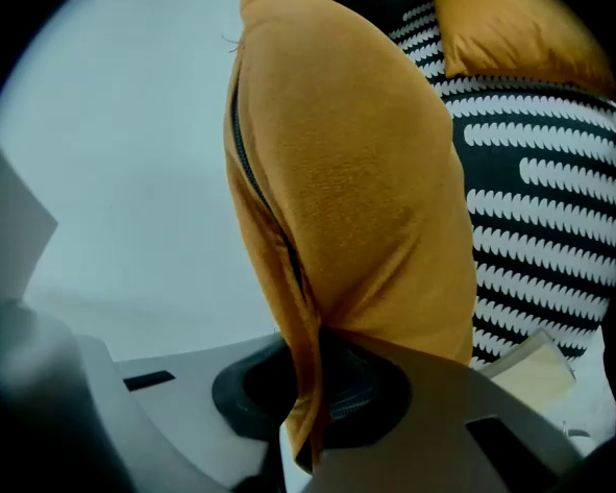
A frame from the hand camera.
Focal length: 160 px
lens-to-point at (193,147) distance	8.6 in
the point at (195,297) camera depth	10.3 in
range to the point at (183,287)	9.9 in
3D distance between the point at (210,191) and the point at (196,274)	6.1 in
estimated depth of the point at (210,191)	9.9 in
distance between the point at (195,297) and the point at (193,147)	10.8 in
